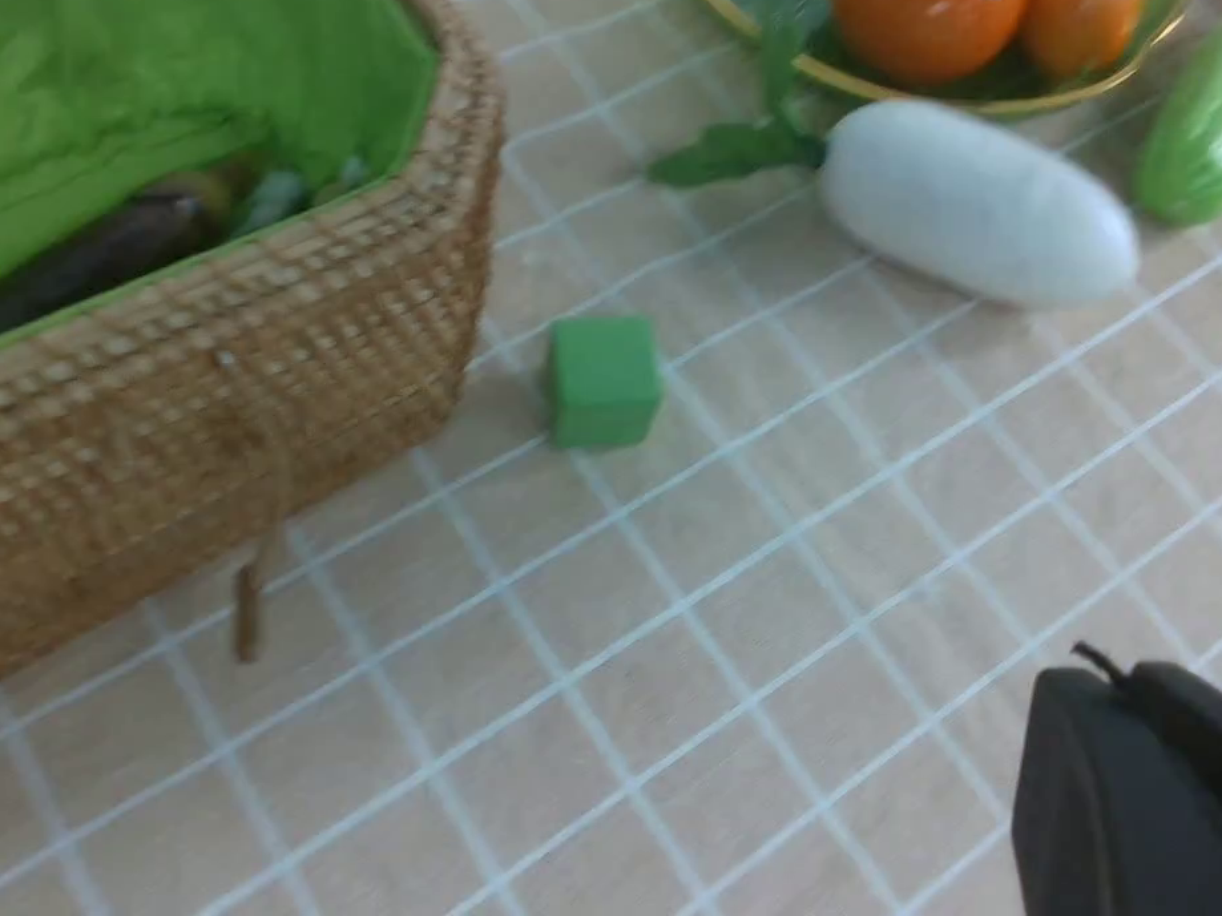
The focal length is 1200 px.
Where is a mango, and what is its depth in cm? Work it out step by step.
Position in the image: (1079, 5)
Opposite edges: (1023, 19), (1140, 19)
Size in pixels = 1140 − 1023 = 117 px
True size ≈ 4.8 cm
Distance = focal length × true size ÷ size in pixels = 1200 × 4.8 ÷ 117 = 49.2 cm
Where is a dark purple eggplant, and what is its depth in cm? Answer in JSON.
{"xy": [89, 259], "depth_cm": 39.9}
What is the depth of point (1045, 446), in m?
0.482
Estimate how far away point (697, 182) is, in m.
0.516
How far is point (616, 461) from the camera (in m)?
0.443
